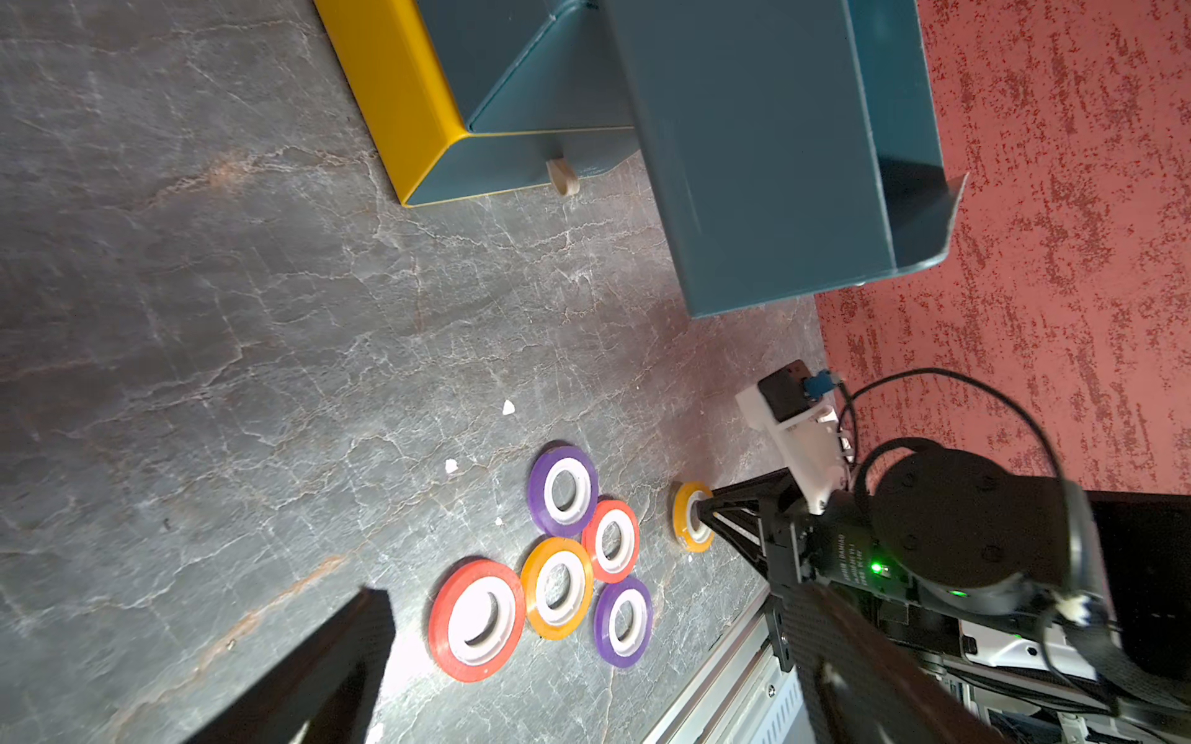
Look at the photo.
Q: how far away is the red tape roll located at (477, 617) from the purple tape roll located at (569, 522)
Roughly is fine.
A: 7cm.
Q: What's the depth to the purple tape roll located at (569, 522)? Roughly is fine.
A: 27cm.
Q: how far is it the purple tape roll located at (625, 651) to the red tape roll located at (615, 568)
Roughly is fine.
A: 5cm.
